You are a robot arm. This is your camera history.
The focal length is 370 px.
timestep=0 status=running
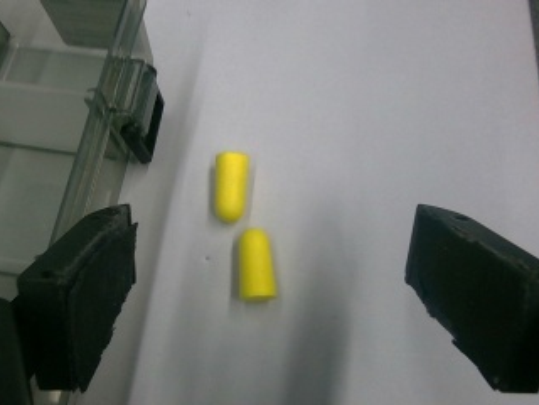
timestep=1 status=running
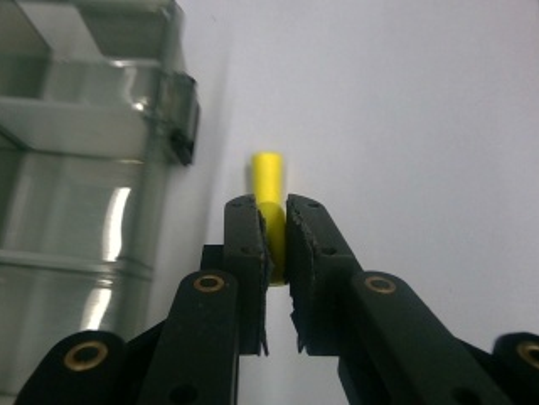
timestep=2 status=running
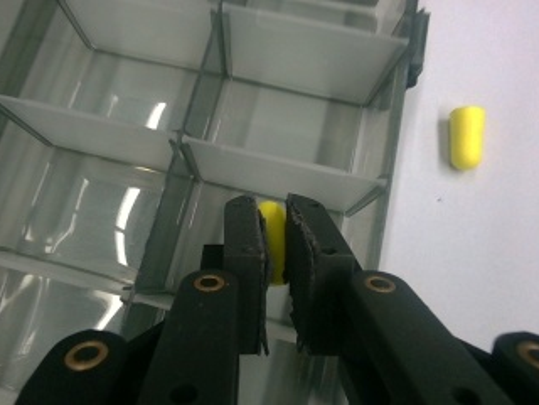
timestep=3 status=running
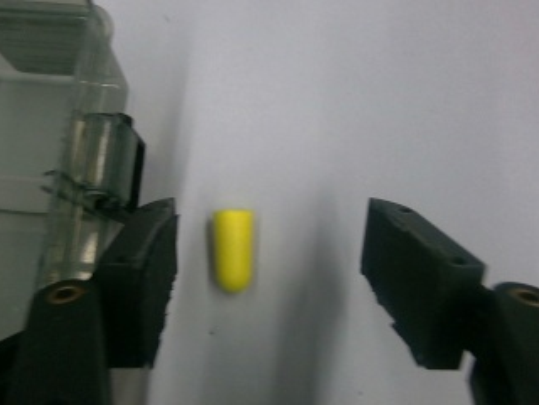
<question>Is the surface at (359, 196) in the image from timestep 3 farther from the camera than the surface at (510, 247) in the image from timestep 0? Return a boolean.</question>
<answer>True</answer>
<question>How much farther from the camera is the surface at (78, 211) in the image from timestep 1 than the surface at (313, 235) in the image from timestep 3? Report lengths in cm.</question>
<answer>2.1 cm</answer>
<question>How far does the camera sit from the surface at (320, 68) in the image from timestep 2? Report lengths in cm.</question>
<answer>14.2 cm</answer>
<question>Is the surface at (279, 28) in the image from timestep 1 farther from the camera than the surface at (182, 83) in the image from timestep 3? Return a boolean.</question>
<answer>True</answer>
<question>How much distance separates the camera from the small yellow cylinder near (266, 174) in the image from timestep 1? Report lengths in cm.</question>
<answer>14.5 cm</answer>
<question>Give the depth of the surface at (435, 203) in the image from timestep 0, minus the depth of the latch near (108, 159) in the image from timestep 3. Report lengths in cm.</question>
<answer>6.0 cm</answer>
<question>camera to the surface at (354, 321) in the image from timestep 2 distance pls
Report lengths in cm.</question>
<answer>6.6 cm</answer>
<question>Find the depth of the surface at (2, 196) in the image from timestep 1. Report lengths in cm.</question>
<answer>13.7 cm</answer>
